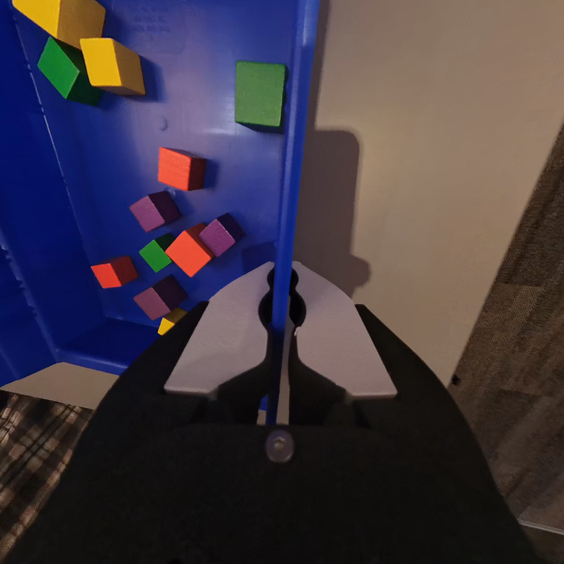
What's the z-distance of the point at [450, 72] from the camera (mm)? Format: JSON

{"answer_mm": 120}

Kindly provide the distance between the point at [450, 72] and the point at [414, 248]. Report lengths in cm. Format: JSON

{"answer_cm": 9.3}

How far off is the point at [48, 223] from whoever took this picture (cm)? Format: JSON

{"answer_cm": 17.7}

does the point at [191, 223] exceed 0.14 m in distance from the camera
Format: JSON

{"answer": true}

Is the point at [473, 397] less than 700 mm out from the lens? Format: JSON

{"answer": false}

